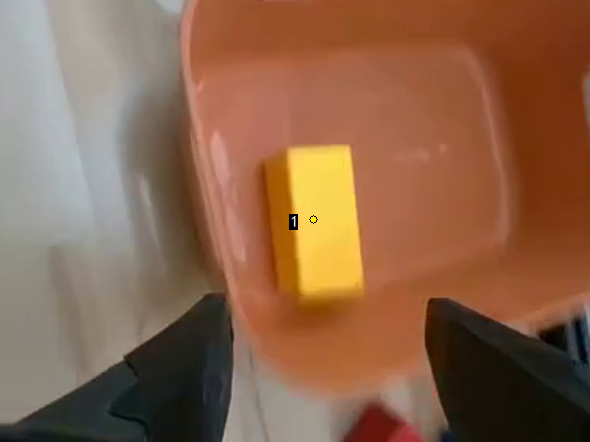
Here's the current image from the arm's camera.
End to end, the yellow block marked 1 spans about 7 cm.
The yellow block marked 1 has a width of 4 cm.
